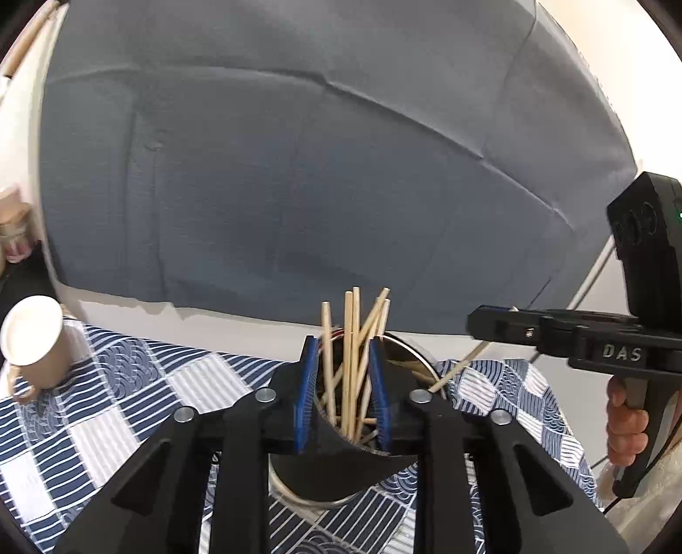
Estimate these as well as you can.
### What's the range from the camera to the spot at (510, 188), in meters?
It's 0.316 meters away.

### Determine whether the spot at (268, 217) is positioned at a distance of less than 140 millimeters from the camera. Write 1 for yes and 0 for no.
0

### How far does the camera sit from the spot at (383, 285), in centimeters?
Maybe 37.7 centimeters.

